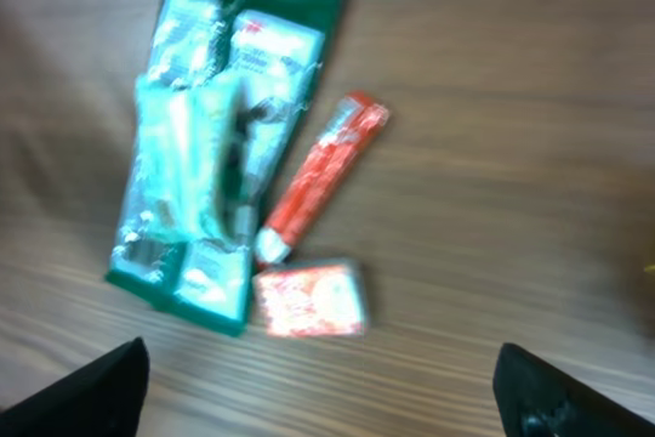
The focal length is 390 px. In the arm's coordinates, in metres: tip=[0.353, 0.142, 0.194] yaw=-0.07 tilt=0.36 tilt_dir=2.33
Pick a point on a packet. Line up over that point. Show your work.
Packet: pixel (358, 120)
Spot straight below the gripper: (396, 214)
Gap right in the image ≈ -0.028 m
Gap up in the image ≈ 0.066 m
Image right, in the arm's axes = (cos(yaw), sin(yaw)) = (cos(-0.07), sin(-0.07)) = (0.998, -0.070)
Image up, in the arm's axes = (-sin(yaw), cos(yaw)) = (0.070, 0.998)
Move = gap right * image right + gap up * image up = -0.028 * (0.998, -0.070) + 0.066 * (0.070, 0.998) = (-0.023, 0.068) m
Target = tip + move = (0.353, 0.142) + (-0.023, 0.068) = (0.330, 0.210) m
Distance to move = sqrt((-0.023)^2 + 0.068^2) = 0.072 m
Lined up already (within 0.02 m)? 0.072 >= 0.02, so no
